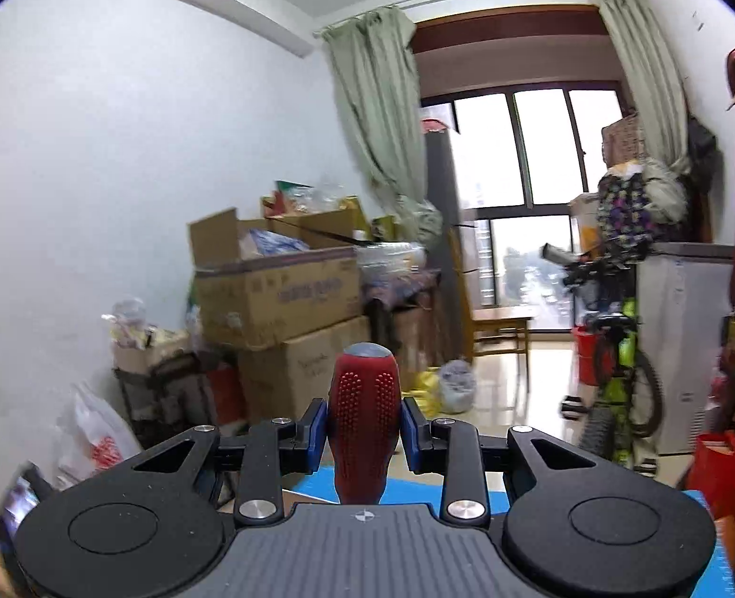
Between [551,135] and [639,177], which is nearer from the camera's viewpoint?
[639,177]

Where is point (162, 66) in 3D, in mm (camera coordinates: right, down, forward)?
(-937, -1104, 1174)

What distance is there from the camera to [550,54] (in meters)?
2.281

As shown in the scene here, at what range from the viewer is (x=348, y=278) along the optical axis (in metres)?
1.174

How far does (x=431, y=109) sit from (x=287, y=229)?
249.1 cm

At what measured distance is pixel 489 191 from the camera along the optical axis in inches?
114.79

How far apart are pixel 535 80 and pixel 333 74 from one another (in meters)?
1.766

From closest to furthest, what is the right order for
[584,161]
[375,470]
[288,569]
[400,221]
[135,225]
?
[288,569] < [375,470] < [135,225] < [400,221] < [584,161]

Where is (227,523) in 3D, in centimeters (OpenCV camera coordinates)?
(-2.6, 4.1, 5.2)

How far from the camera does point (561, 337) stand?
276.0 centimetres

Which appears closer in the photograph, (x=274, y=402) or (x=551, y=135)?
(x=274, y=402)

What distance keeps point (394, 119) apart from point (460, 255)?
2.954 feet

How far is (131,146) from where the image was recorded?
1.109 m

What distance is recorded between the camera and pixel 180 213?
1344 mm

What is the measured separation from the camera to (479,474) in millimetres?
68

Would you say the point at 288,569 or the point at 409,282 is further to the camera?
the point at 409,282

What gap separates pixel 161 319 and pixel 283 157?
3.695 feet

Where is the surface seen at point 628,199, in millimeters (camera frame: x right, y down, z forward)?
(1400, -570, 1478)

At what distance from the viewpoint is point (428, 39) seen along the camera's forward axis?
252.2 cm

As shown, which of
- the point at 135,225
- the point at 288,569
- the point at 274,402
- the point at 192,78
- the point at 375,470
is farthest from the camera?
the point at 192,78

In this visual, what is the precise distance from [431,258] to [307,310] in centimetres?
113.3

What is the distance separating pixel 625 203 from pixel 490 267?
5.173ft

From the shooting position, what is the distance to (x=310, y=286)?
1.028m
